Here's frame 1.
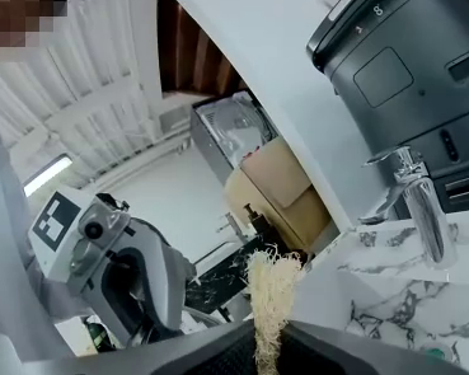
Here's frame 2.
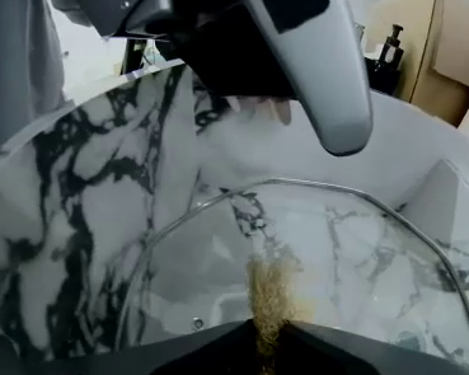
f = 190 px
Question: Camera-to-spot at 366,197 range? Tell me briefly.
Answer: Around 0.24 m.

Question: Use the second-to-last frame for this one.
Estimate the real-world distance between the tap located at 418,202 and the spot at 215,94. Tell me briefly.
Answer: About 2.94 m, straight-line.

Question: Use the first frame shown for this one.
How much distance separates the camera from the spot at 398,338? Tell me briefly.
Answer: Estimated at 0.19 m.

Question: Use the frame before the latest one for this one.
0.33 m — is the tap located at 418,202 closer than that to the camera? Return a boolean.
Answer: True

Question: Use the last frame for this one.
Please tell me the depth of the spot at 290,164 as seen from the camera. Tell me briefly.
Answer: Depth: 0.24 m.

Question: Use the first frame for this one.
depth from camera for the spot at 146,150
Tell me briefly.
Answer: Depth: 3.39 m.

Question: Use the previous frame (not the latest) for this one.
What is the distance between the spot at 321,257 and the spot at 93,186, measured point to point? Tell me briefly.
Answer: About 3.68 m, straight-line.

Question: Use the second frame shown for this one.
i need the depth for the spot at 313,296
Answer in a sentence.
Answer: The depth is 0.16 m.

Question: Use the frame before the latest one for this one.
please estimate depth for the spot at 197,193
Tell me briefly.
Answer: Roughly 3.48 m.

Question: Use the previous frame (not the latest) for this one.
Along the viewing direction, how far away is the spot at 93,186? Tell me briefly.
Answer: 2.99 m or so.

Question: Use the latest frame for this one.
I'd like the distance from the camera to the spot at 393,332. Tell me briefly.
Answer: 0.12 m, roughly.

